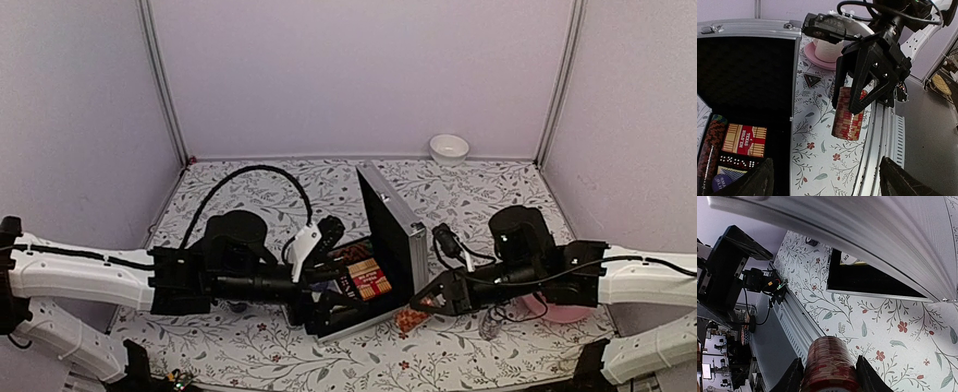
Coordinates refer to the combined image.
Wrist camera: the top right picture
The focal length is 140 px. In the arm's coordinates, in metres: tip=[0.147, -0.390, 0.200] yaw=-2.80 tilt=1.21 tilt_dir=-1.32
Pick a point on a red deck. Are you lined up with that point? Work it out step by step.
Red deck: pixel (744, 141)
Where the gripper would land if lowered straight down: (803, 188)
Gap right in the image ≈ -0.130 m
Gap up in the image ≈ 0.070 m
Image right, in the arm's axes = (cos(yaw), sin(yaw)) = (cos(-2.80), sin(-2.80)) = (-0.942, -0.335)
Image up, in the arm's axes = (-sin(yaw), cos(yaw)) = (0.335, -0.942)
Move = gap right × image right + gap up × image up = -0.130 × (-0.942, -0.335) + 0.070 × (0.335, -0.942) = (0.146, -0.022) m
Goal = tip + move = (0.147, -0.390) + (0.146, -0.022) = (0.293, -0.412) m
Length of the move = √(0.146² + (-0.022)²) = 0.148 m
Lined up (within 0.02 m)? 0.148 ≥ 0.02, so no
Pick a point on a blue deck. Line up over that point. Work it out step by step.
Blue deck: pixel (734, 175)
Where the gripper would land if lowered straight down: (803, 188)
Gap right in the image ≈ -0.132 m
Gap up in the image ≈ -0.003 m
Image right, in the arm's axes = (cos(yaw), sin(yaw)) = (cos(-2.80), sin(-2.80)) = (-0.942, -0.335)
Image up, in the arm's axes = (-sin(yaw), cos(yaw)) = (0.335, -0.942)
Move = gap right × image right + gap up × image up = -0.132 × (-0.942, -0.335) + (-0.003) × (0.335, -0.942) = (0.123, 0.047) m
Goal = tip + move = (0.147, -0.390) + (0.123, 0.047) = (0.270, -0.343) m
Length of the move = √(0.123² + 0.047²) = 0.132 m
Lined up before the move (within 0.02 m)? 0.132 ≥ 0.02, so no
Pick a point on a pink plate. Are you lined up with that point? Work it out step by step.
Pink plate: pixel (815, 61)
Where the gripper would land if lowered straight down: (803, 188)
Gap right in the image ≈ -0.001 m
Gap up in the image ≈ 0.398 m
Image right, in the arm's axes = (cos(yaw), sin(yaw)) = (cos(-2.80), sin(-2.80)) = (-0.942, -0.335)
Image up, in the arm's axes = (-sin(yaw), cos(yaw)) = (0.335, -0.942)
Move = gap right × image right + gap up × image up = -0.001 × (-0.942, -0.335) + 0.398 × (0.335, -0.942) = (0.134, -0.375) m
Goal = tip + move = (0.147, -0.390) + (0.134, -0.375) = (0.281, -0.765) m
Length of the move = √(0.134² + (-0.375)²) = 0.398 m
Lined up (within 0.02 m)? 0.398 ≥ 0.02, so no
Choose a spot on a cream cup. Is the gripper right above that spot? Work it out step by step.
Cream cup: pixel (828, 49)
Where the gripper would land if lowered straight down: (803, 188)
Gap right in the image ≈ 0.037 m
Gap up in the image ≈ 0.417 m
Image right, in the arm's axes = (cos(yaw), sin(yaw)) = (cos(-2.80), sin(-2.80)) = (-0.942, -0.335)
Image up, in the arm's axes = (-sin(yaw), cos(yaw)) = (0.335, -0.942)
Move = gap right × image right + gap up × image up = 0.037 × (-0.942, -0.335) + 0.417 × (0.335, -0.942) = (0.105, -0.405) m
Goal = tip + move = (0.147, -0.390) + (0.105, -0.405) = (0.252, -0.795) m
Length of the move = √(0.105² + (-0.405)²) = 0.418 m
Lined up (within 0.02 m)? 0.418 ≥ 0.02, so no
